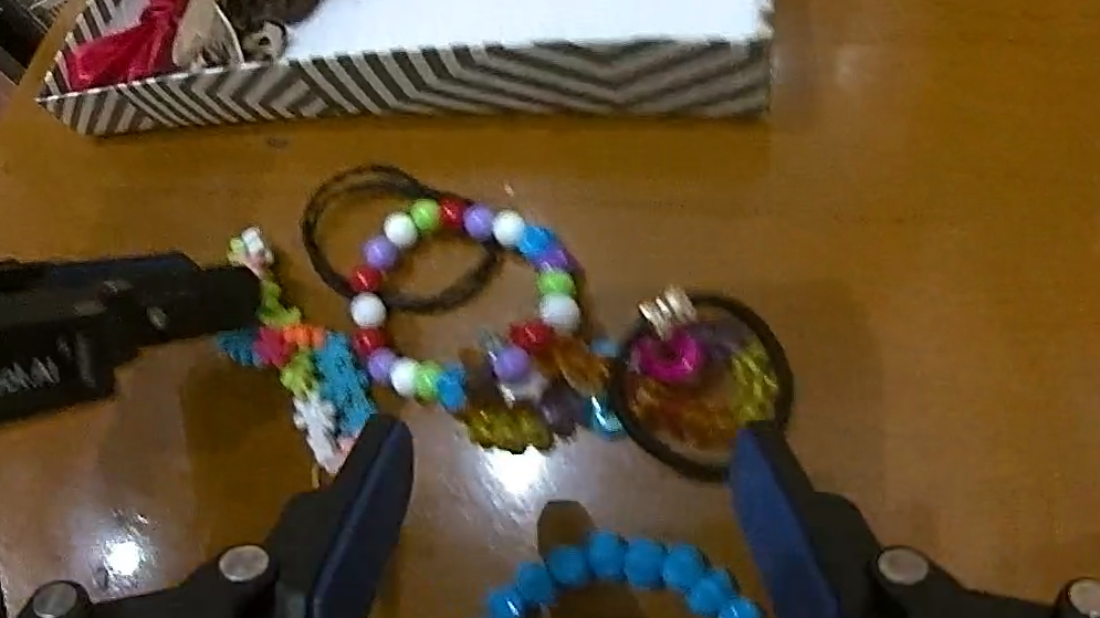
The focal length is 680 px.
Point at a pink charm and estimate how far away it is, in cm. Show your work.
Pixel: (671, 360)
Opposite edges: (636, 368), (703, 352)
Apparent size = √((703 - 636)² + (368 - 352)²) = 69 px
Real size ≈ 1.6 cm
Distance from the camera = focal length × real size / apparent size = 680 × 1.6 / 69 = 15.8 cm
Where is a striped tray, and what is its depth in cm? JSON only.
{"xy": [695, 66], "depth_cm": 17.5}
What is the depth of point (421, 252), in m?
0.202
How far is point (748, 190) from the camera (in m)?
0.185
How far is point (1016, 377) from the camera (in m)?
0.144
